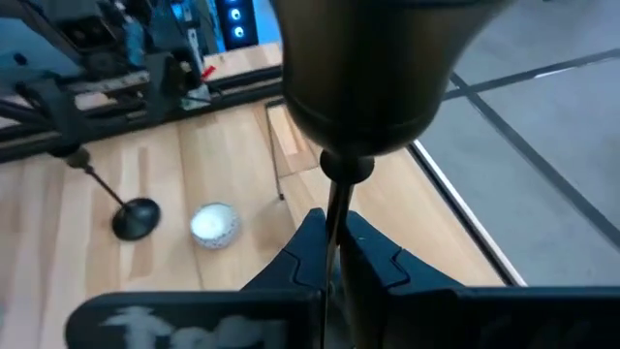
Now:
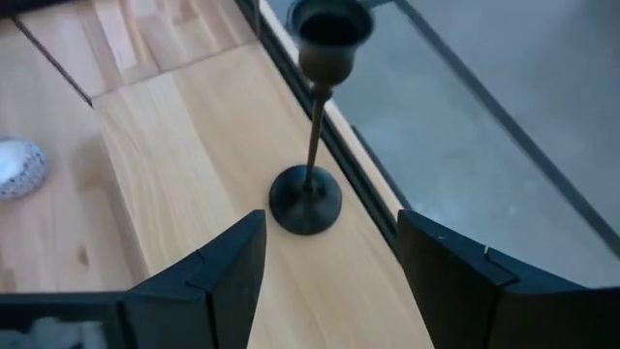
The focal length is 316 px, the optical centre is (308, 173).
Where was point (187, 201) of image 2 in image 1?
hidden
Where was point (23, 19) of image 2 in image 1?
[216, 114]
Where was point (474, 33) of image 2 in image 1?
[549, 127]
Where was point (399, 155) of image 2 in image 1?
hidden
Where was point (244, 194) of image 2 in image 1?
hidden
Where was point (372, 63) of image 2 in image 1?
[446, 150]
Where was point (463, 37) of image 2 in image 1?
[538, 130]
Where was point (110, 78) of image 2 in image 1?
[279, 161]
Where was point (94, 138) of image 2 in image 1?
[268, 207]
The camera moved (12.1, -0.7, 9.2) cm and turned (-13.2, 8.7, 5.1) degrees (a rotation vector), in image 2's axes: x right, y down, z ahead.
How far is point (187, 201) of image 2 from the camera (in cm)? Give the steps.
Match in image 1: hidden, so can't triangulate
Depth by eye ≈ 29.7 cm
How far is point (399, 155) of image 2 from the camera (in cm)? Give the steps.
Match in image 1: hidden, so can't triangulate
Depth by eye ≈ 134.4 cm
